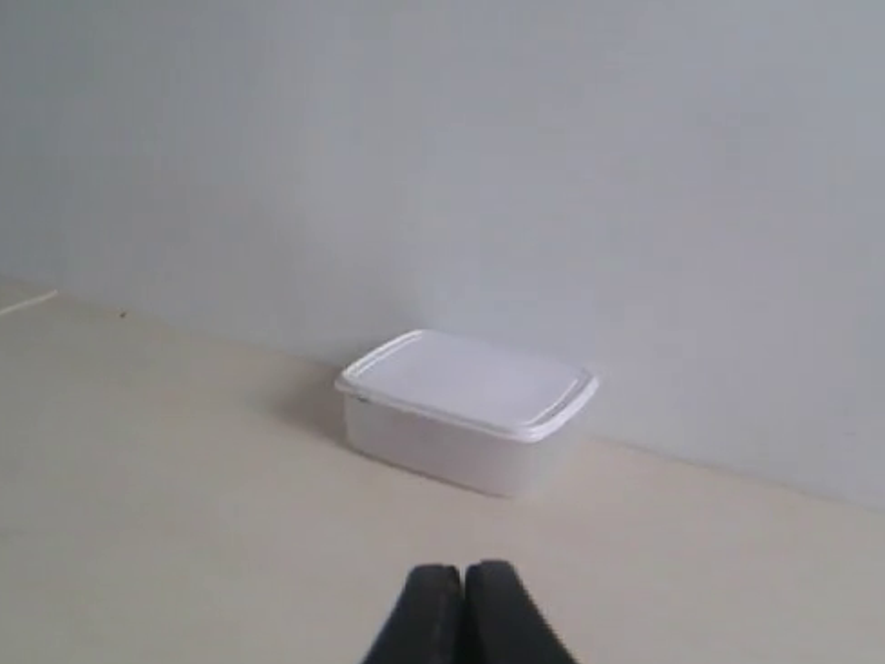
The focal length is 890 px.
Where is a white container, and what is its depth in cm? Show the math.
Location: (467, 409)
Opposite edges: (337, 380), (567, 439)
Apparent span = √((567 − 337)² + (439 − 380)²) = 237 px
True span ≈ 18.6 cm
Distance = focal length × true span / apparent span = 890 × 18.6 / 237 = 69.8 cm
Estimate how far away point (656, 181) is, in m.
0.64
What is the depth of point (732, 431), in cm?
68.6
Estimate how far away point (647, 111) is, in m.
0.62
